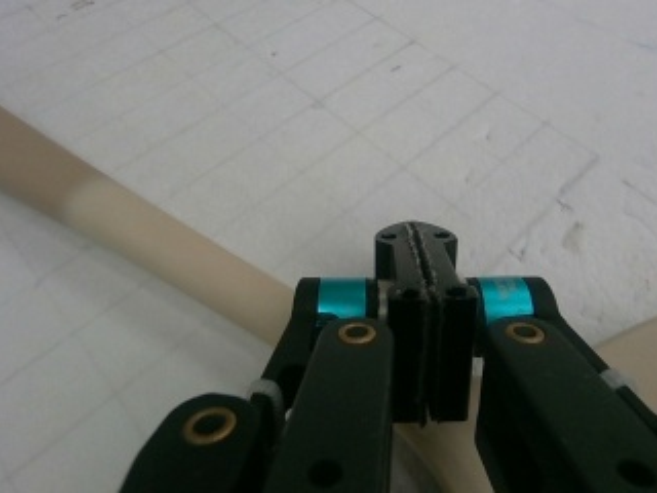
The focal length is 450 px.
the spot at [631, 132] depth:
13.5 cm
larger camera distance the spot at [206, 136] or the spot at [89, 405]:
The spot at [206, 136]
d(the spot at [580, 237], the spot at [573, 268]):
1.0 cm
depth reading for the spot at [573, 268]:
11.2 cm
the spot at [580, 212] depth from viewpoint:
12.1 cm
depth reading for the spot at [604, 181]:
12.6 cm
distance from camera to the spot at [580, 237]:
11.6 cm
